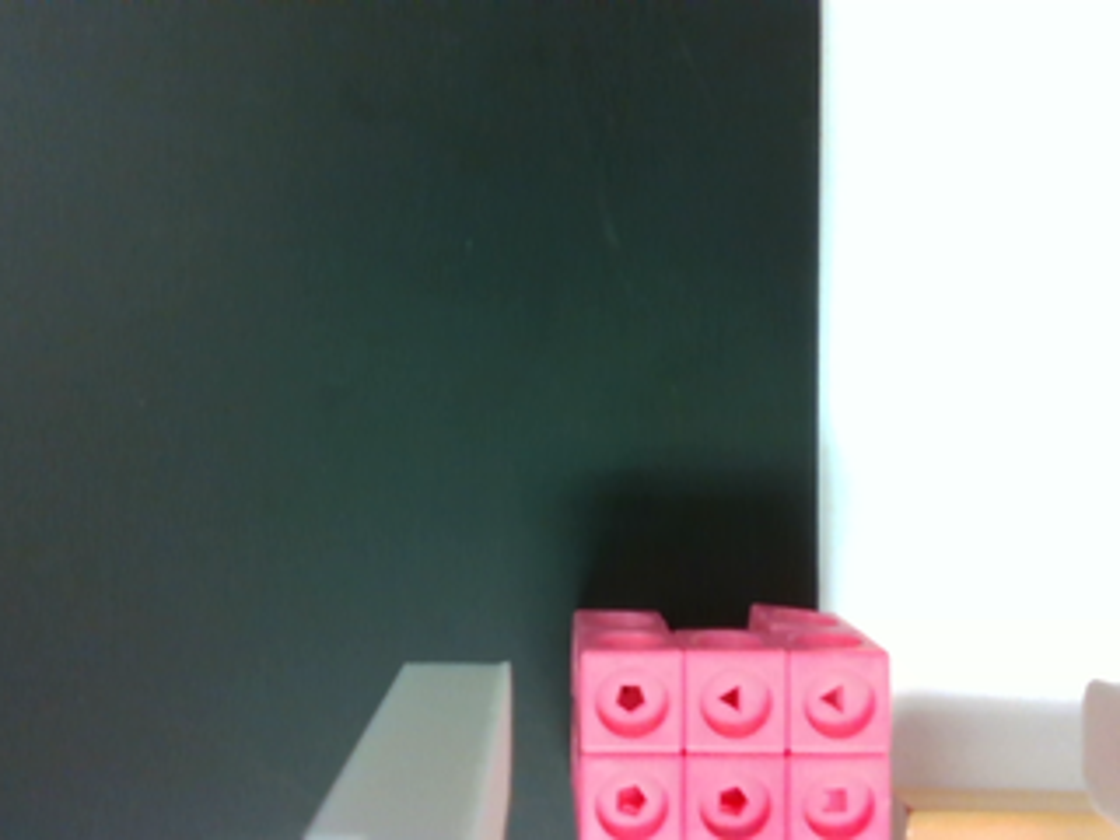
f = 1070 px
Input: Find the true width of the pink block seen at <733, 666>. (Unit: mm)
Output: 19 millimeters
